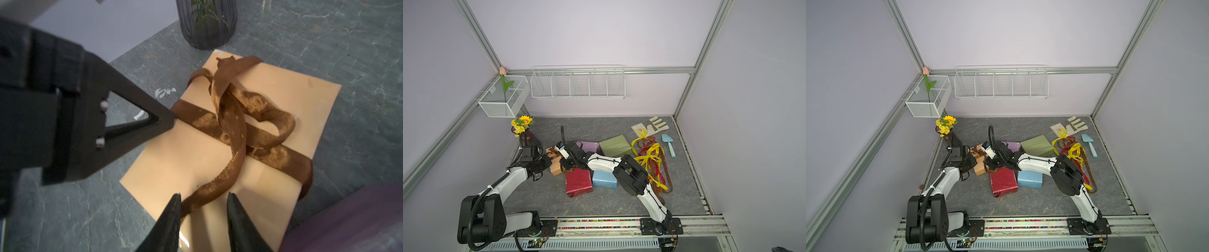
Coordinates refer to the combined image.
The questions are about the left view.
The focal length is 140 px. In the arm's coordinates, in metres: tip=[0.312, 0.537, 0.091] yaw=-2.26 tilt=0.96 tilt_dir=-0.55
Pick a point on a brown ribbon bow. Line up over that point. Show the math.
Brown ribbon bow: at (235, 122)
Going straight down, the gripper lands at: (204, 202)
Error right in the image ≈ 0.027 m
Error up in the image ≈ 0.054 m
Image right, in the arm's axes = (cos(yaw), sin(yaw)) = (cos(-2.26), sin(-2.26)) = (-0.636, -0.772)
Image up, in the arm's axes = (-sin(yaw), cos(yaw)) = (0.772, -0.636)
Move = error right × image right + error up × image up = 0.027 × (-0.636, -0.772) + 0.054 × (0.772, -0.636) = (0.025, -0.055) m
New position = tip + move = (0.312, 0.537) + (0.025, -0.055) = (0.337, 0.482) m
Distance to move = √(0.025² + (-0.055)²) = 0.060 m
Lined up already (within 0.02 m)? 0.060 ≥ 0.02, so no
